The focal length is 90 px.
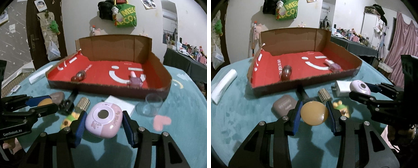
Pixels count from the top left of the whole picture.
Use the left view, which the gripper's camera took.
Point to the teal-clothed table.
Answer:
(184, 119)

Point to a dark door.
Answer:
(38,36)

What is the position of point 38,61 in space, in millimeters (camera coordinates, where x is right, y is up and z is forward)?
(-928, 348, 937)

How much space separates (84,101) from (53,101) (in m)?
0.087

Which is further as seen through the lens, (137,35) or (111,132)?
(137,35)

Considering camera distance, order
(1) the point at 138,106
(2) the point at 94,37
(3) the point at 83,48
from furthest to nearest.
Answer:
(3) the point at 83,48
(2) the point at 94,37
(1) the point at 138,106

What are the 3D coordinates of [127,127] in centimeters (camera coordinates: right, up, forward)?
(2.6, -4.8, 8.3)

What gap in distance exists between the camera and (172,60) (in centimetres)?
89.7

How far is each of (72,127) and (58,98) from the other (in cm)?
14.4

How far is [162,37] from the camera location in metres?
0.963

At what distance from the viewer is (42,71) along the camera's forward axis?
0.357 m

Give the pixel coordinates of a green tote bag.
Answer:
(126,17)

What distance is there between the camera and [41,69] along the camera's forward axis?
1.593 ft

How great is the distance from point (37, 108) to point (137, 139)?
14.2cm

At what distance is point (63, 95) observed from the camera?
0.681 ft

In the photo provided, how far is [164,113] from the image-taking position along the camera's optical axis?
15.0 cm

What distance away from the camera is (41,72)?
1.165 feet

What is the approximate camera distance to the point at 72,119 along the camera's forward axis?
12.4 cm

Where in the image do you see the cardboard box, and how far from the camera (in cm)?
(110, 72), 31.6 cm

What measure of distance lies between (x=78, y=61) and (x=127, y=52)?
24.0 centimetres

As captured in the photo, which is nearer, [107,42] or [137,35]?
[137,35]
